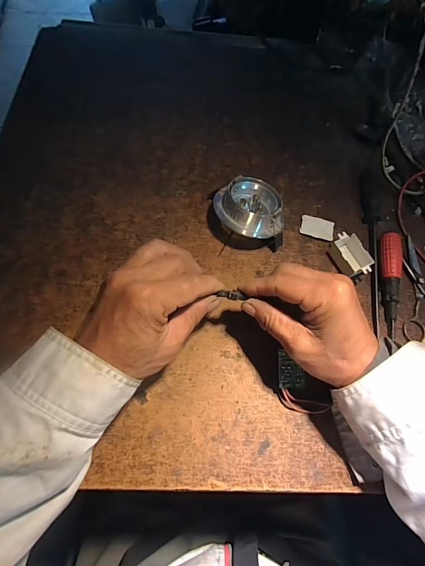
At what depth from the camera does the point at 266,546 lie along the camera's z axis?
18.36 inches

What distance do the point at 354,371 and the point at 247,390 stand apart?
0.344ft

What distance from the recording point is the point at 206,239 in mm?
361

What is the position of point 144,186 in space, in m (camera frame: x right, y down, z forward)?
(-0.081, -0.116, 0.386)

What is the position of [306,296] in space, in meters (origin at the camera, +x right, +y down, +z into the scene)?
(0.072, 0.011, 0.236)

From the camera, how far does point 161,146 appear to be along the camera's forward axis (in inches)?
16.18

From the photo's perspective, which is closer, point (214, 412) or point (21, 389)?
point (21, 389)

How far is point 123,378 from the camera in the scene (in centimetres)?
23.4

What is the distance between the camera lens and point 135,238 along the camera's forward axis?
35.8cm

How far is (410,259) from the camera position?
35.6 centimetres

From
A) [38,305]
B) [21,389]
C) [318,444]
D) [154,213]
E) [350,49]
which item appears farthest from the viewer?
[350,49]

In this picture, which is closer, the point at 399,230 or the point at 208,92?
the point at 399,230

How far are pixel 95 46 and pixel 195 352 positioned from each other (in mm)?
467

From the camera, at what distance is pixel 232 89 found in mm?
452

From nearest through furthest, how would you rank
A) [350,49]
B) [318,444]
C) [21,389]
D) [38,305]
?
1. [21,389]
2. [318,444]
3. [38,305]
4. [350,49]

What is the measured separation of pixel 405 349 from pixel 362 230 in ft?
0.57

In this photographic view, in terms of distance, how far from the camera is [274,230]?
345mm

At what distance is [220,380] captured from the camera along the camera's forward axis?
0.988ft

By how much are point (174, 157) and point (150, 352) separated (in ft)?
0.89

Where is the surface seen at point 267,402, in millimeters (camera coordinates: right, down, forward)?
(54, 116, 294)

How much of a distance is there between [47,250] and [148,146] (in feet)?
0.59

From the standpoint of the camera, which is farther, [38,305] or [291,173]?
[291,173]

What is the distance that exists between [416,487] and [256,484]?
12.6 centimetres
